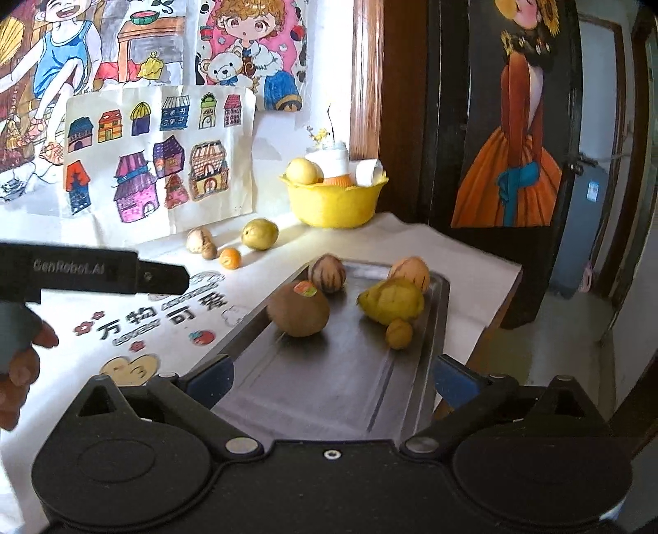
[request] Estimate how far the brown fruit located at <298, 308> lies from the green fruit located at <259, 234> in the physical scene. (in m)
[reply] 0.220
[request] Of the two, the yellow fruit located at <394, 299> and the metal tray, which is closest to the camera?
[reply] metal tray
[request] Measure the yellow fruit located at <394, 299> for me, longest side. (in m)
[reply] 0.065
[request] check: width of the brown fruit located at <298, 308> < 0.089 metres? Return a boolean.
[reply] True
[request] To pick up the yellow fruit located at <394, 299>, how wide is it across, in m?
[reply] 0.040
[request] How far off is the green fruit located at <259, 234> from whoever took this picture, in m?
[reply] 0.472
